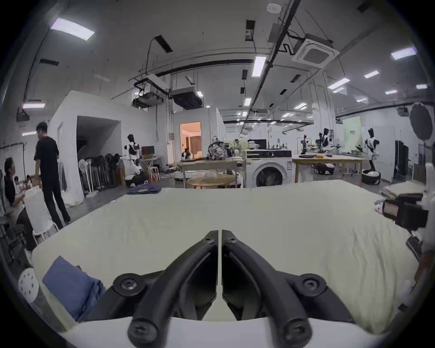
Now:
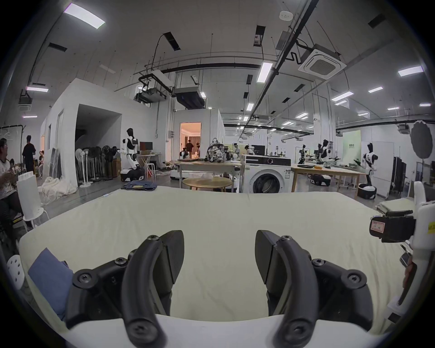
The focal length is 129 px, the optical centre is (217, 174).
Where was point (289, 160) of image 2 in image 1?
[289, 152]
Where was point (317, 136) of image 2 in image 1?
[317, 126]
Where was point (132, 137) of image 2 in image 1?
[133, 143]
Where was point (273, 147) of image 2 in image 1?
[274, 140]
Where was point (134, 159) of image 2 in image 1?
[137, 164]
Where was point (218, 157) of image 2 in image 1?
[219, 155]
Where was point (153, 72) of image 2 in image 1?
[148, 76]
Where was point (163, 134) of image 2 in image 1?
[164, 137]
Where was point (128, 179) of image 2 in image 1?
[133, 184]
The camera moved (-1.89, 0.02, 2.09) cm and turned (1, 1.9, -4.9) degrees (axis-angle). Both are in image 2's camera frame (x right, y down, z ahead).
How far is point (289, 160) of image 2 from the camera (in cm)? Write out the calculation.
Same point in image 1: (289, 152)
Lens distortion: too large to triangulate
Estimated depth ≈ 142.0 cm
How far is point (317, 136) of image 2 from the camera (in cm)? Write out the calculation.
Same point in image 1: (317, 126)
Lens distortion: too large to triangulate
Estimated depth ≈ 521.9 cm
